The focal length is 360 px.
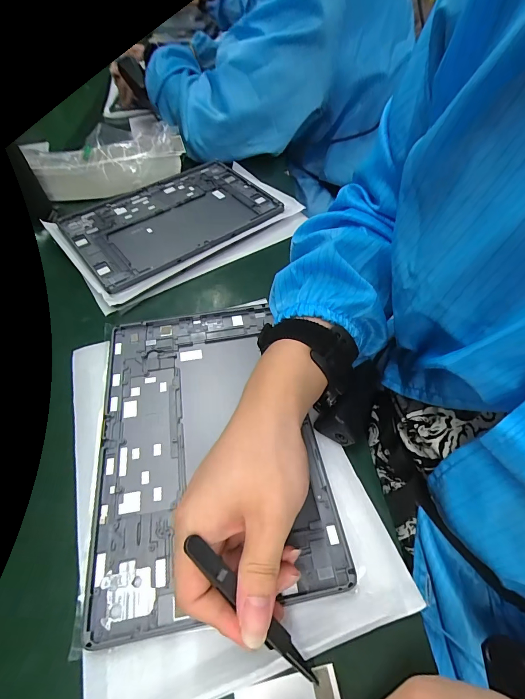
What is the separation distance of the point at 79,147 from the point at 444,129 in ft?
1.816

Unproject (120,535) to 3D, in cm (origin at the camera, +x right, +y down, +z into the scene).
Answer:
(-9.7, 12.7, 24.4)

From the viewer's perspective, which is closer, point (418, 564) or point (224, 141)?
point (418, 564)

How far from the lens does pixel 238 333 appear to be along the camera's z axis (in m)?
0.360

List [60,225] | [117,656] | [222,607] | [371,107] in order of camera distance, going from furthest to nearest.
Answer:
[371,107], [60,225], [117,656], [222,607]

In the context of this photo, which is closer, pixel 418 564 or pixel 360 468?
pixel 360 468

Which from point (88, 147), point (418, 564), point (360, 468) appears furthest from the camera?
point (88, 147)

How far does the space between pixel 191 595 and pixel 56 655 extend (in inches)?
4.24

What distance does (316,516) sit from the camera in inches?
9.84

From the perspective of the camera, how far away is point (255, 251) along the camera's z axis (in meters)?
0.444

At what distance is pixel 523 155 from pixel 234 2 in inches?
58.13

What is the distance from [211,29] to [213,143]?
1074 mm

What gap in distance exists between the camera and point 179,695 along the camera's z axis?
7.54 inches

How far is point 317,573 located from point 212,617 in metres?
0.078

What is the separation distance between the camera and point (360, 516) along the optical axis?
0.823 feet

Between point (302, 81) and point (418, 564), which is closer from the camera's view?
point (418, 564)

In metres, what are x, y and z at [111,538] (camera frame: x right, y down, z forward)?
(-0.103, 0.129, 0.243)

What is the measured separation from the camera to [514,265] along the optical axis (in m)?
0.168

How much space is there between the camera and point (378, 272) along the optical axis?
0.281 metres

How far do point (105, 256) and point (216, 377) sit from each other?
22.6 cm

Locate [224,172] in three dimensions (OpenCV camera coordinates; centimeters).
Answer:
(-5.9, -27.4, 54.9)

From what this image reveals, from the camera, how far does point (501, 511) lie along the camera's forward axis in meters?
0.212

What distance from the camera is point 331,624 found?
0.694ft
